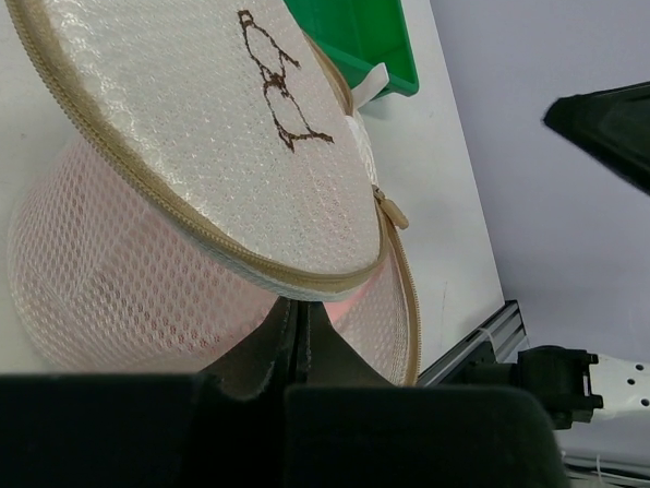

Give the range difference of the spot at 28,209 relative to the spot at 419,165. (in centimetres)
-38.5 cm
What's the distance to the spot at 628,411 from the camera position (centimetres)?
43.5 cm
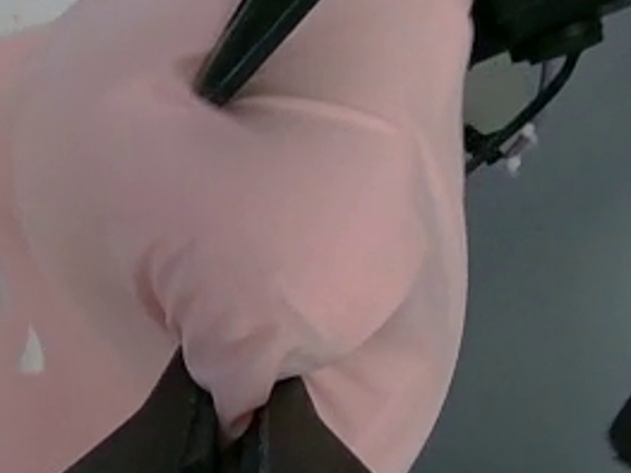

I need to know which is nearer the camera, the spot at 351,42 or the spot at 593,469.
the spot at 351,42
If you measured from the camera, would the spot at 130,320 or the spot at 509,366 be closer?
the spot at 130,320
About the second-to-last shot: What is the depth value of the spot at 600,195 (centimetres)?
68.6 cm
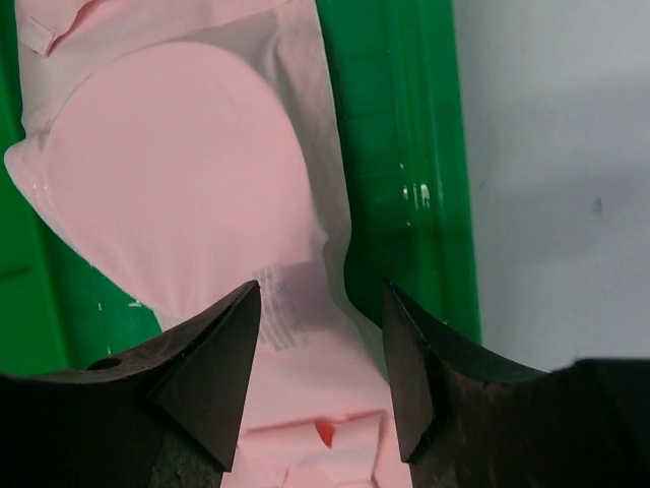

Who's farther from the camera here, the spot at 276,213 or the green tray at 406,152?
the green tray at 406,152
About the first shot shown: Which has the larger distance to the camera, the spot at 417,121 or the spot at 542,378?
the spot at 417,121
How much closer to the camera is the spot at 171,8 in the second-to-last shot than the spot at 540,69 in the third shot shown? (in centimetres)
4.4 cm
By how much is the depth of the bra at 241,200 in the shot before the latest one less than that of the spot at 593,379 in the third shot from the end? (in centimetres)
33.3 cm
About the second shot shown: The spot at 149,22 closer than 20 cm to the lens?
yes
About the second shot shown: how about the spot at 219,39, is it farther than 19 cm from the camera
no
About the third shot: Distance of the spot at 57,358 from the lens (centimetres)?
22.8 cm
